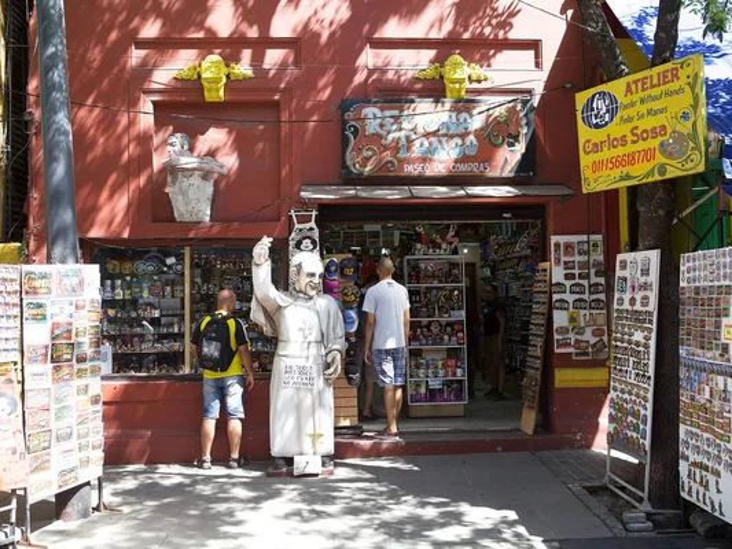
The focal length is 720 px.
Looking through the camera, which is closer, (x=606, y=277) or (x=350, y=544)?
(x=350, y=544)

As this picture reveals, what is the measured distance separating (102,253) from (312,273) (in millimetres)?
2608

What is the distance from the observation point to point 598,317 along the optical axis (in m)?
8.02

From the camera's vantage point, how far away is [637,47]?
8.09m

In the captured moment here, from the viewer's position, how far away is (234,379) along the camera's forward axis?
746 cm

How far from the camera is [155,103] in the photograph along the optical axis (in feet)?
26.8

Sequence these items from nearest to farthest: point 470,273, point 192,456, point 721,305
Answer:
point 721,305, point 192,456, point 470,273

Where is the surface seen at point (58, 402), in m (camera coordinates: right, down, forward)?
(-2.38, 0.99, 5.62)

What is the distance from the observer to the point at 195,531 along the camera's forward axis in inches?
224

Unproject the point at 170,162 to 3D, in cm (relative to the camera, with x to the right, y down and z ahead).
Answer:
(-208, -120, 773)

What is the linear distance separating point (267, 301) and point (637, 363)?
3504mm

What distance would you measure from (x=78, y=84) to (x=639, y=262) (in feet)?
20.4

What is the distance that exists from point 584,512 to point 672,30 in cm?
414

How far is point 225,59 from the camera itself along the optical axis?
26.7ft

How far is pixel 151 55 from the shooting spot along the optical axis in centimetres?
812

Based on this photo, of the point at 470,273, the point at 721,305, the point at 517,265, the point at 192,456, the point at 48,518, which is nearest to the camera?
the point at 721,305

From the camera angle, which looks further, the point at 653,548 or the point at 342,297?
the point at 342,297

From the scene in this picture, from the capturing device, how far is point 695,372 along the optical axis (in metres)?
5.33

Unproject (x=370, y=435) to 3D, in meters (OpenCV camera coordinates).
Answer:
(0.05, 1.82, 8.09)

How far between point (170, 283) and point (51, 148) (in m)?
2.55

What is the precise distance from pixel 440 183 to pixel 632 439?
3573mm

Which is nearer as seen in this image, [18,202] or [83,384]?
[83,384]

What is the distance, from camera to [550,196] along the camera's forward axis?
7.96 m
